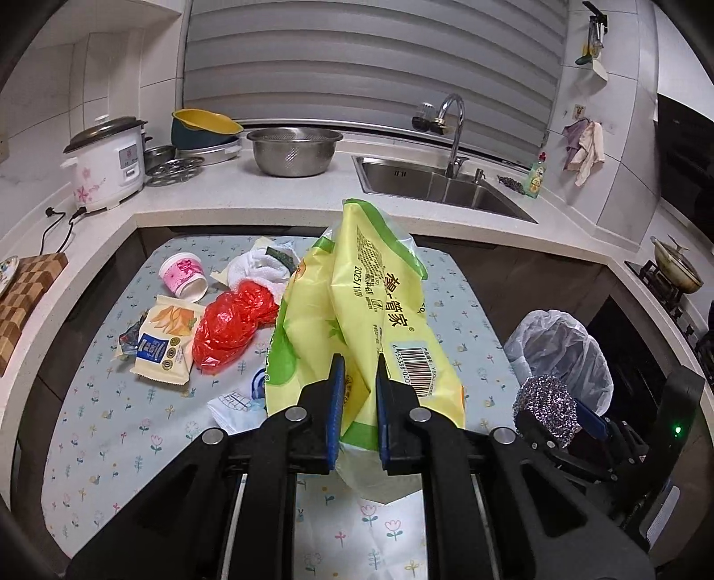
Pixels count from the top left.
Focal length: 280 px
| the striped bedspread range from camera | striped bedspread not visible |
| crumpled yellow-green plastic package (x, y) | (357,290) |
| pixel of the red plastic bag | (232,330) |
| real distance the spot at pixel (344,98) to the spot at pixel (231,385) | 104.1 cm |
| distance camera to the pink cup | 38.3 cm |
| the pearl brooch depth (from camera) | pearl brooch not visible |
